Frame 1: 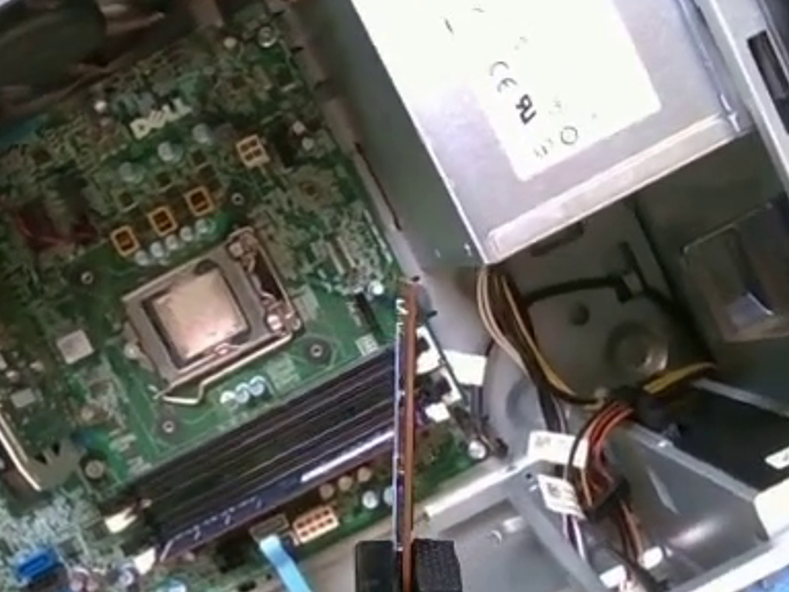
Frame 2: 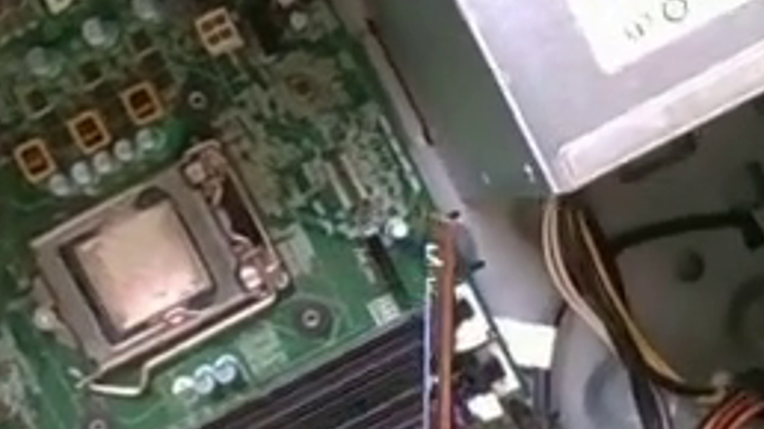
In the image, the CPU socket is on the left.
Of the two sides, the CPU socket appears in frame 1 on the left.
